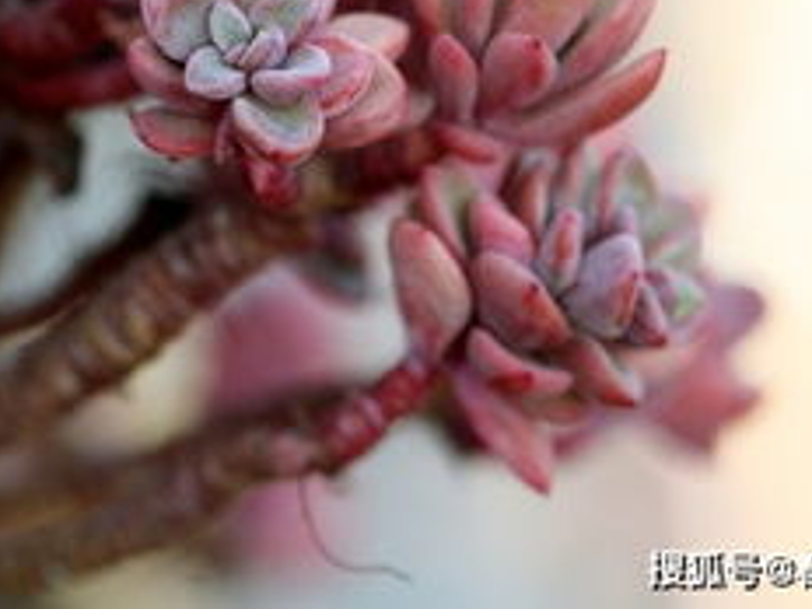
I'm wondering how far the red-tinged leaf at x=586, y=106 is from the thin stem at x=75, y=355. A rough figure will do.
=> 5 centimeters
what is distance of the brown stem at x=190, y=484 to the camera
A rough figure will do.
=> 29 centimeters
